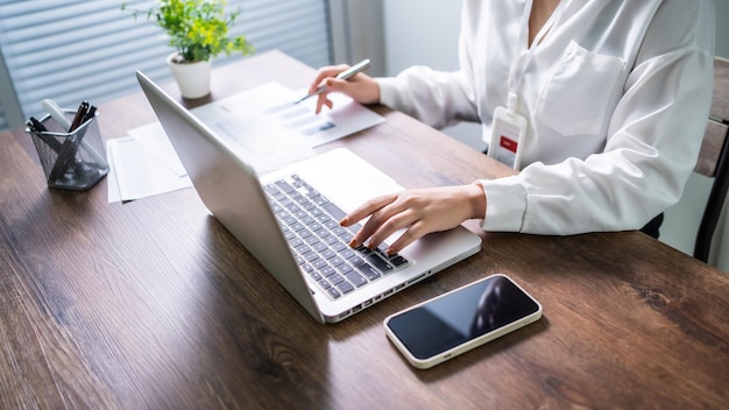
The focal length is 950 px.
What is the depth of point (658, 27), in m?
1.03
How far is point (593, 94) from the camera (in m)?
1.11
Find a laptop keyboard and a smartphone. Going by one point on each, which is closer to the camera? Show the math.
Laptop keyboard: pixel (326, 239), depth ~ 99.1 cm
Smartphone: pixel (461, 320), depth ~ 88.1 cm
Comparison: 88.1 < 99.1
Answer: smartphone
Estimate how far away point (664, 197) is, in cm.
101.3
